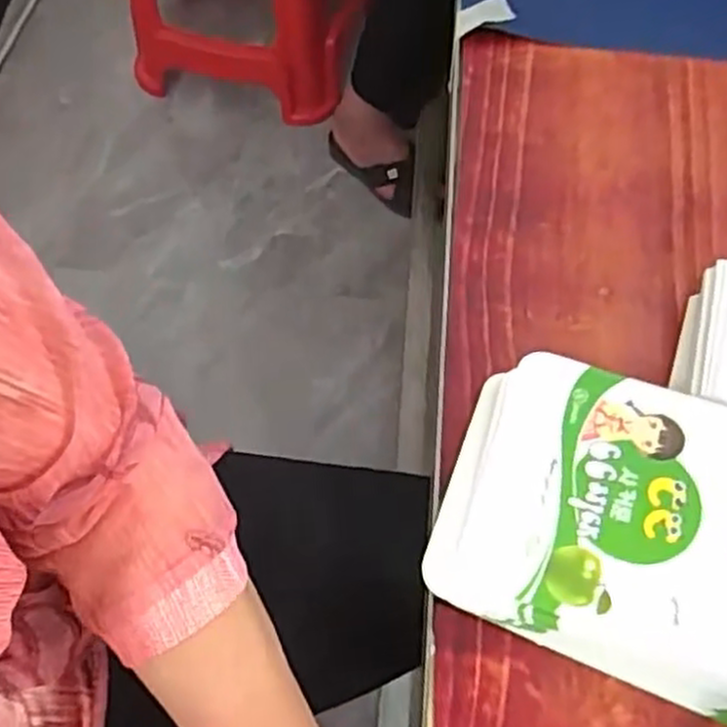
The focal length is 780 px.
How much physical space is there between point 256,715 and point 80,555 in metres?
0.10

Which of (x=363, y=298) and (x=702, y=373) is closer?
(x=702, y=373)

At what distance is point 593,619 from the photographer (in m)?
0.40

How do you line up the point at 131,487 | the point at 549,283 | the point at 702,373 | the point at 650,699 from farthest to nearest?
the point at 549,283 > the point at 702,373 > the point at 650,699 > the point at 131,487

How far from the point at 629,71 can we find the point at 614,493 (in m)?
0.34

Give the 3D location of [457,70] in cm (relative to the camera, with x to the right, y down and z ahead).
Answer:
(7.1, -22.1, 59.2)

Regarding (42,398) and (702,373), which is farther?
(702,373)

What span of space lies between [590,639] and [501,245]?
0.25 metres

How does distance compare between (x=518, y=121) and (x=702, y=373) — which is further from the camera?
(x=518, y=121)

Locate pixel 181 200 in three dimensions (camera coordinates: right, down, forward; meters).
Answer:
(-0.295, -0.265, 1.254)

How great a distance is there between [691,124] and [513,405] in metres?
0.27

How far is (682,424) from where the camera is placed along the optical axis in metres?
0.44

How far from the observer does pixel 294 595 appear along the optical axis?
0.52 metres

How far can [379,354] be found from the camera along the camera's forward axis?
3.764 feet

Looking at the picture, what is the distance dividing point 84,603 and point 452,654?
0.639 ft

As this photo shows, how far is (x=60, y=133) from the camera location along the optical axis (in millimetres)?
1363

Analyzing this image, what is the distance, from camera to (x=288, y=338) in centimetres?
115.4

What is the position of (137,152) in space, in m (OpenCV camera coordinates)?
(-0.399, -0.373, 1.365)

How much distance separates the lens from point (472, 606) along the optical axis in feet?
1.36

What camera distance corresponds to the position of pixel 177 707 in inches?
12.46

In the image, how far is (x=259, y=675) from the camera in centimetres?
32.3

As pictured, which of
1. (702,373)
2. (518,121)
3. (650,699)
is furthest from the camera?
(518,121)

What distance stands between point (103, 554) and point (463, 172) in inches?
14.11
